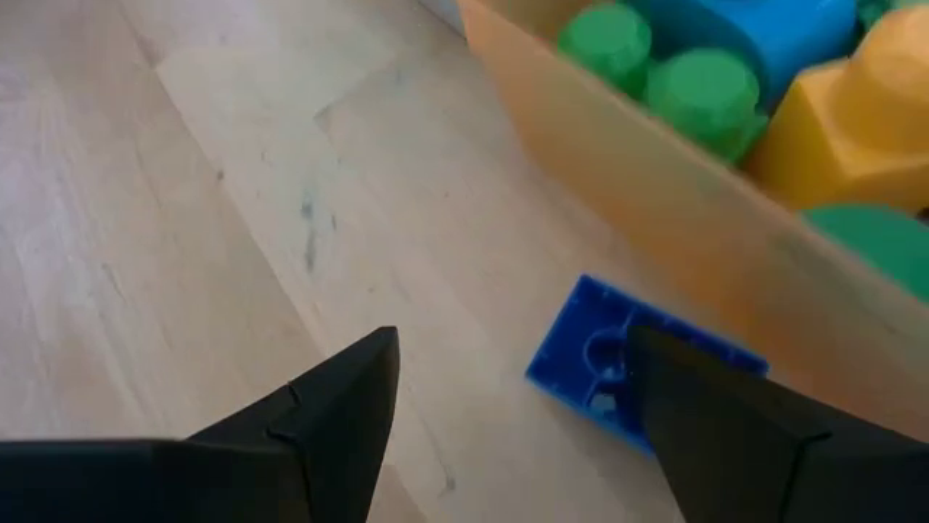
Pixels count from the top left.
hand lateral shift for the orange bin @ <775, 289>	5.1 centimeters right
the orange bin @ <775, 289> vertical misalignment, end effector frame	1.9 centimeters up
